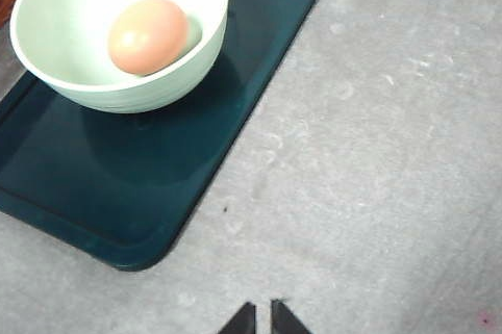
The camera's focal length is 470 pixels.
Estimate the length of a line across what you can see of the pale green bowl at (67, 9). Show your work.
Real span ≈ 12.2 cm
Edges: (10, 34), (223, 34)
Span in pixels = 223 - 10 = 213 px
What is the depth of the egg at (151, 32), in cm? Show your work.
Real span ≈ 5.6 cm
Edges: (117, 66), (178, 6)
Span in pixels = √((178 - 117)² + (66 - 6)²) = 86 px
Distance = focal length × real span / span in pixels = 470 × 5.6 / 86 = 30.6 cm
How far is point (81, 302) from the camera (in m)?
0.272
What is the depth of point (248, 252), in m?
0.278
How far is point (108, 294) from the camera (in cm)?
27.3
